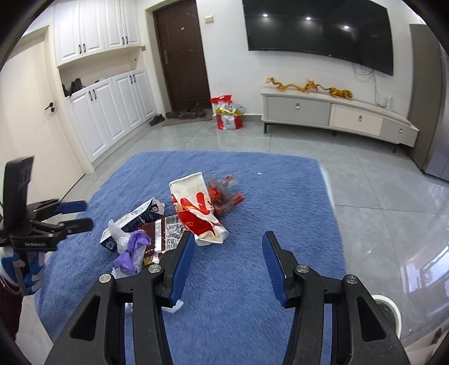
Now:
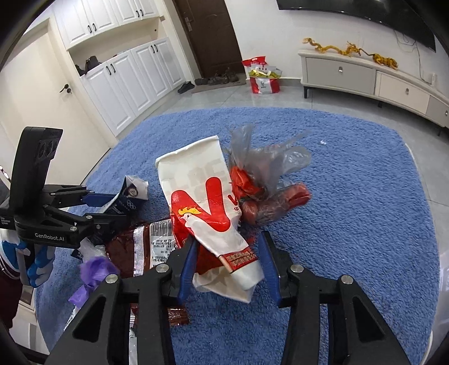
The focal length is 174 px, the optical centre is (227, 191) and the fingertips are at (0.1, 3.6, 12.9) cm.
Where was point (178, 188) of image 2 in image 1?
[183, 197]
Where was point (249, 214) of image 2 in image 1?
[217, 210]
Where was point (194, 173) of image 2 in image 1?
[190, 190]
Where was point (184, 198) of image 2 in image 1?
[186, 202]
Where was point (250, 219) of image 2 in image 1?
[217, 210]
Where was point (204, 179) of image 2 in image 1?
[195, 193]
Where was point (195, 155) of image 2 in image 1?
[190, 181]
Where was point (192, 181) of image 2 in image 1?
[189, 194]
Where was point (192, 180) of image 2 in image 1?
[189, 193]
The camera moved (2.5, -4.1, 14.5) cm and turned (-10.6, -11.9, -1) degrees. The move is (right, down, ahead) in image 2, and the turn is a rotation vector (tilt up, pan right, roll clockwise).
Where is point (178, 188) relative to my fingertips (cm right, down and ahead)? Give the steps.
In image 1: (183, 197)
Lens distortion: small
Without the rotation = (183, 197) rotated by (10.6, 11.9, 1) degrees = (220, 164)
Parallax in x = 220 - 178 = 42 px
Pixels from centre = 220 - 227 = -7 px
Depth = (focal length * move right - pixels from centre * move ahead) / parallax = (174 * 2.5 - (-7) * 14.5) / 42 = (435 - (-101.5)) / 42 = 536.5 / 42 = 12.8 cm
Right of the camera = (x - centre x) * depth / focal length = (178 - 227) * 12.8 / 174 = -3.6 cm
Down from the camera = (y - centre y) * depth / focal length = (188 - 191) * 12.8 / 174 = -0.2 cm
From the fingertips = (right, down, depth) - fingertips = (-3.6, -0.2, 12.8) - (0.1, 3.6, 12.9) = (-3.7, -3.8, -0.1) cm
Between the fingers? no
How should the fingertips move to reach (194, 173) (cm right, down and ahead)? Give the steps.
In image 1: (190, 190)
Lens distortion: too large to triangulate
Depth by eye ~ 13.5 cm
Right of the camera = (x - centre x) * depth / focal length = (194 - 227) * 13.5 / 174 = -2.6 cm
Down from the camera = (y - centre y) * depth / focal length = (173 - 191) * 13.5 / 174 = -1.4 cm
From the fingertips = (right, down, depth) - fingertips = (-2.6, -1.4, 13.5) - (0.1, 3.6, 12.9) = (-2.7, -5.0, 0.6) cm
Between the fingers? no
